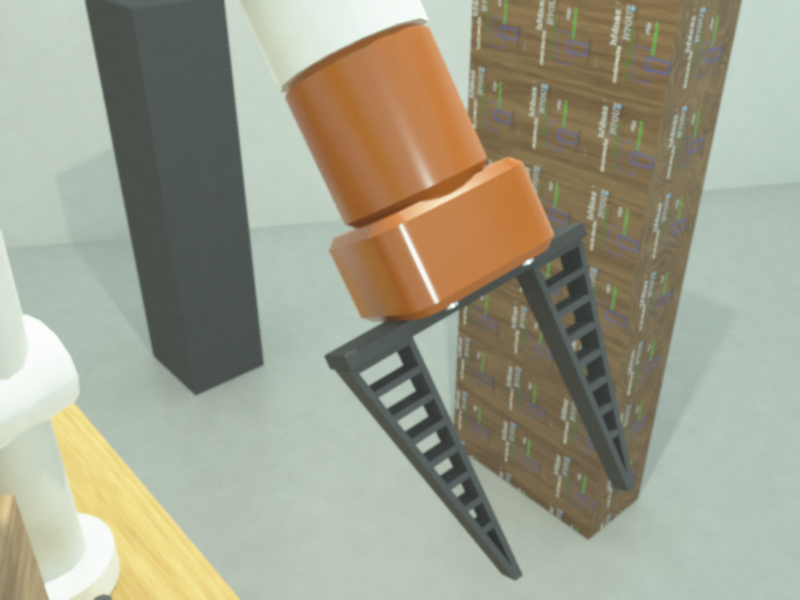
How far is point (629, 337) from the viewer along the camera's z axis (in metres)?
1.518

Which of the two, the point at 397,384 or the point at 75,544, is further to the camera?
the point at 75,544

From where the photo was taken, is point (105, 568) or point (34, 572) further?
point (105, 568)

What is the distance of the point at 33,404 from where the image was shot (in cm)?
53.1

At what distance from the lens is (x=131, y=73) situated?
1815mm

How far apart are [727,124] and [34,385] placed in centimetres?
337.9

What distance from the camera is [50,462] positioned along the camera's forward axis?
1.870ft

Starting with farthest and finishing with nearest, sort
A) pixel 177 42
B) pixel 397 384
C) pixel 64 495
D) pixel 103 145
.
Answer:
1. pixel 103 145
2. pixel 177 42
3. pixel 64 495
4. pixel 397 384

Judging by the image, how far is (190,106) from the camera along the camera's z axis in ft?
6.168

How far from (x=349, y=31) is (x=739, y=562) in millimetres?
1787

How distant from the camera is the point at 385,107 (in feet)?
0.824

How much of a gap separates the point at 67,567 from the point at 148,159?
4.765ft

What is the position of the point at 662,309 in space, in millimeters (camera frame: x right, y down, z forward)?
(520, 19, 1568)

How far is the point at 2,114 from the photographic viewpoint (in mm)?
2788

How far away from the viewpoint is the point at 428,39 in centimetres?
26.2

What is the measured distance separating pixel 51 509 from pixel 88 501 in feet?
0.497

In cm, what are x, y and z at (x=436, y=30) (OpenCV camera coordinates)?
(13.5, -99.9, 293.5)

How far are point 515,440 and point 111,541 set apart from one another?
131.8 centimetres

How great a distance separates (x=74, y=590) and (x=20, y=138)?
262.7 centimetres

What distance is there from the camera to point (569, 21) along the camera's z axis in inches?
53.19

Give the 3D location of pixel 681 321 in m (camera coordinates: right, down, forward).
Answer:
(0.916, 0.070, 2.575)

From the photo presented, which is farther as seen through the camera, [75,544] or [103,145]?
[103,145]

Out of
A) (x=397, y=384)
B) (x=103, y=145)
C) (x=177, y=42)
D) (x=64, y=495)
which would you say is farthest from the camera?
(x=103, y=145)
